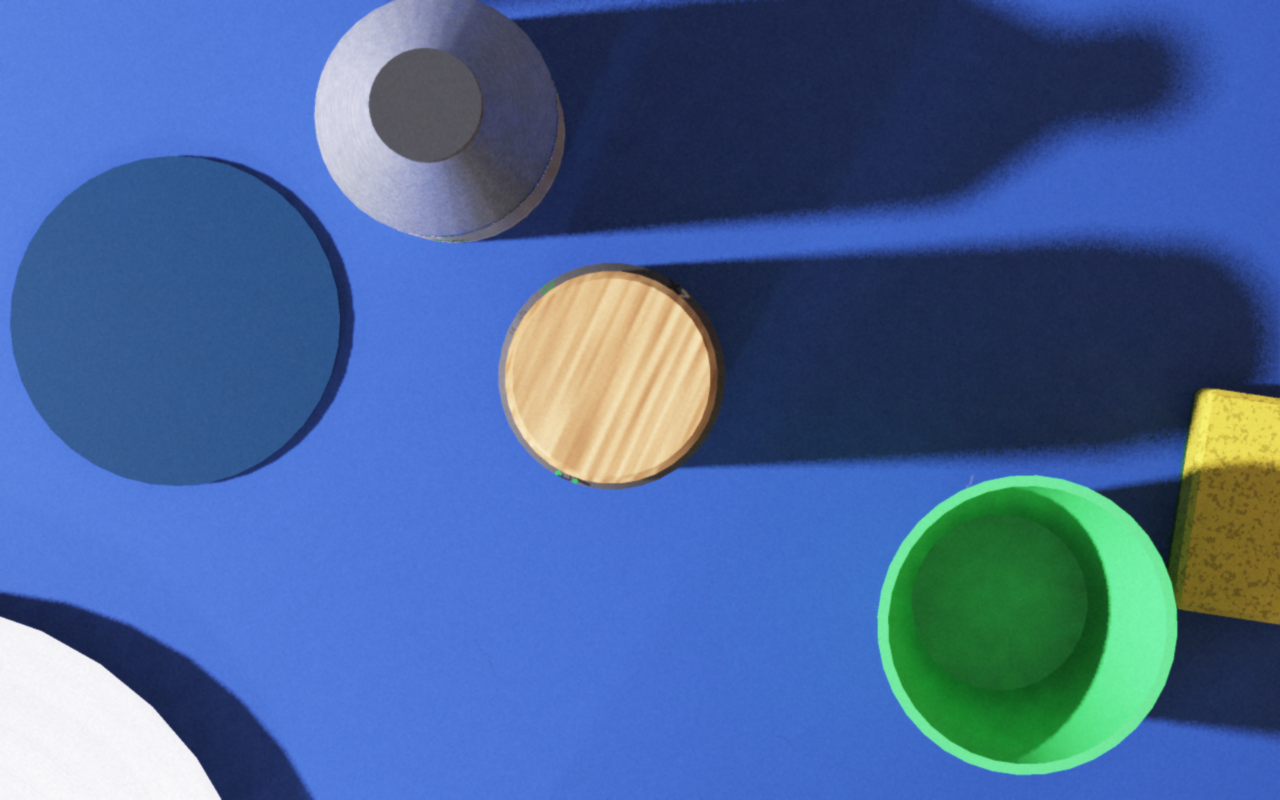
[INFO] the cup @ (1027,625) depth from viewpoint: 119.9 centimetres
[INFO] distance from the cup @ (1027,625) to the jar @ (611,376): 20.9 centimetres
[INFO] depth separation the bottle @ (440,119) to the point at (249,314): 17.6 centimetres
